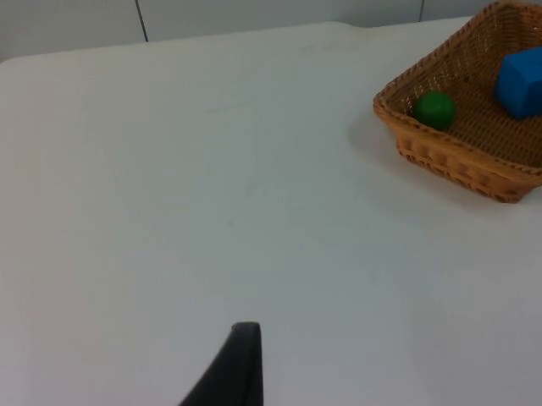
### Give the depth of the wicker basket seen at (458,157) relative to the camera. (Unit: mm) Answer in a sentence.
The wicker basket seen at (458,157) has a depth from the camera of 480 mm.

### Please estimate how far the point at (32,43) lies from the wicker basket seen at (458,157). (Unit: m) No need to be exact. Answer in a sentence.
The Euclidean distance from the point at (32,43) to the wicker basket seen at (458,157) measures 0.59 m.

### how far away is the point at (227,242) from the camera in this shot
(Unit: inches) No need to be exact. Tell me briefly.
The depth of the point at (227,242) is 19 in.

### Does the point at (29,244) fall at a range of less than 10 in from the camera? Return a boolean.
false

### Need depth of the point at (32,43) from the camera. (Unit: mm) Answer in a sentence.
From the lens, the point at (32,43) is about 725 mm away.

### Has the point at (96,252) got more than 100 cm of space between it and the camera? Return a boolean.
false

